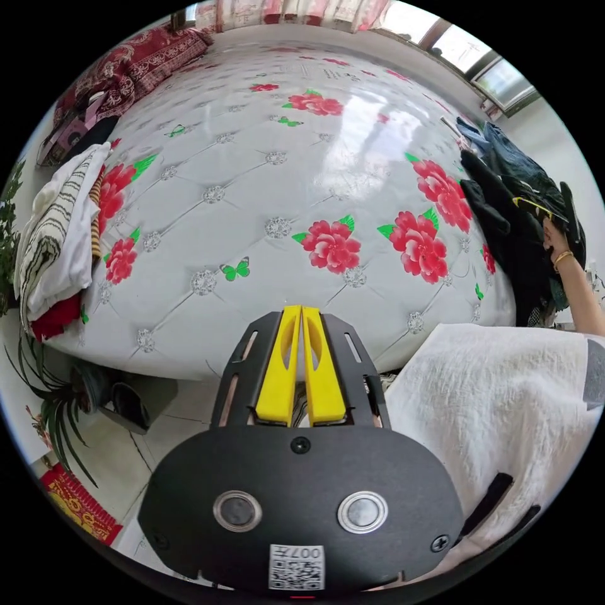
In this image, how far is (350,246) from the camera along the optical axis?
0.21 meters

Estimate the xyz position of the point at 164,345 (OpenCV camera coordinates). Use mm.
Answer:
(-167, 43, 169)

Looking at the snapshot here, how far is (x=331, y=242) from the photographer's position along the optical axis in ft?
0.69

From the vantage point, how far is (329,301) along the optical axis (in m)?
0.20

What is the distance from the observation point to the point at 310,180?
8.48 inches

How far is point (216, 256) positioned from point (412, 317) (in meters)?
0.27

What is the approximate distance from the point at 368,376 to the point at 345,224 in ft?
0.67

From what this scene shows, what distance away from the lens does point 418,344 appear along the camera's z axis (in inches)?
8.65

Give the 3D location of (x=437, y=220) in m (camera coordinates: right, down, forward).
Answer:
(0.243, -0.161, 0.245)

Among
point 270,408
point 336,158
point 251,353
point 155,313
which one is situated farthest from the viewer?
point 336,158

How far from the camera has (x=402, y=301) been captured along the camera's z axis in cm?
21.8

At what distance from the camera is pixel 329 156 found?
22.2 cm

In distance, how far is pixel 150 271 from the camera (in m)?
0.17

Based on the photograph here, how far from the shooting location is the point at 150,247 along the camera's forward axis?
17.7 cm

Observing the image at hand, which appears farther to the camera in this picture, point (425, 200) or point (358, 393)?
point (425, 200)

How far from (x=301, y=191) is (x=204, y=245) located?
14.6 cm

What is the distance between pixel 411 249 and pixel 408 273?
0.137ft

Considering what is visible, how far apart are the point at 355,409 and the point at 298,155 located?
0.32m

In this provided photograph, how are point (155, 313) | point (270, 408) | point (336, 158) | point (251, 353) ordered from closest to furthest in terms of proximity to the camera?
point (270, 408) → point (251, 353) → point (155, 313) → point (336, 158)

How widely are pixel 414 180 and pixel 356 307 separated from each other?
0.28 meters

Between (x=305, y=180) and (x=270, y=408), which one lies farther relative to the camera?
(x=305, y=180)

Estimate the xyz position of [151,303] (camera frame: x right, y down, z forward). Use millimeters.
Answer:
(-189, -6, 170)

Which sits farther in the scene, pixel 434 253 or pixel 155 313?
pixel 434 253
